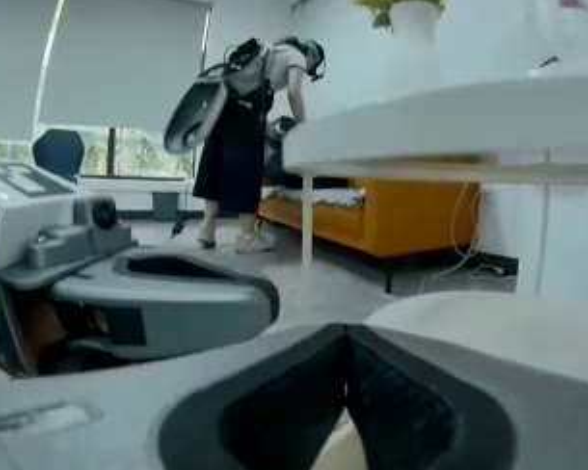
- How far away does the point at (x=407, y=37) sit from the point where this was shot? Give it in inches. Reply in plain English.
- The z-distance from the camera to the point at (x=407, y=37) is 13.1 inches.
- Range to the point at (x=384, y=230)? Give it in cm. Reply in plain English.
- From the viewpoint of this photo, the point at (x=384, y=230) is 107.1 centimetres away.
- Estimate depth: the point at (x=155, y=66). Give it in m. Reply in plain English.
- The estimated depth of the point at (x=155, y=66) from the camera is 2.838 metres.
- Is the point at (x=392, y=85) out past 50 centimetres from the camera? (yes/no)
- no
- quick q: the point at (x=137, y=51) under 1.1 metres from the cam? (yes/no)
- no
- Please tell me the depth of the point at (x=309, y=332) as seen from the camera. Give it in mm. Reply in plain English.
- The point at (x=309, y=332) appears at a camera distance of 111 millimetres.
